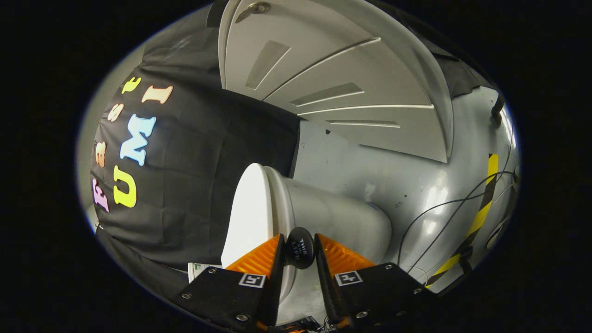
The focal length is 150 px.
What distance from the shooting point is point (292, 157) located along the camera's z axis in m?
1.092

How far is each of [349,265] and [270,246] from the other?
0.071 metres

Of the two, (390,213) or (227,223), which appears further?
(227,223)

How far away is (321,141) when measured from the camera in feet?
2.512

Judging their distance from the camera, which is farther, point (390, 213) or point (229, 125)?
point (229, 125)

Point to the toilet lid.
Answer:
(249,208)

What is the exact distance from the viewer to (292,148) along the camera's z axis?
3.578 feet

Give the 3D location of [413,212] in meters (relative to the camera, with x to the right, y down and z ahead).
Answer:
(0.321, 0.129, 0.332)

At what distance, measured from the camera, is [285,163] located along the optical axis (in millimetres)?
1071

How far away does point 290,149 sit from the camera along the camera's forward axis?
1.080 metres

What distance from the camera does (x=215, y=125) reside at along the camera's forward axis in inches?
30.60

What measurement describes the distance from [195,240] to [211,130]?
86.1 centimetres

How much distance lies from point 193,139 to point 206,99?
302 millimetres

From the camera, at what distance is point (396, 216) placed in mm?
373

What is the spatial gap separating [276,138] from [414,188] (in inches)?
34.96

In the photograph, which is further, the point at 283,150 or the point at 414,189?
the point at 283,150

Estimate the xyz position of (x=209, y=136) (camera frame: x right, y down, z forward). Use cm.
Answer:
(-54.9, -24.8, 76.7)

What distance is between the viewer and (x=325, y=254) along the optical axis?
0.340 feet
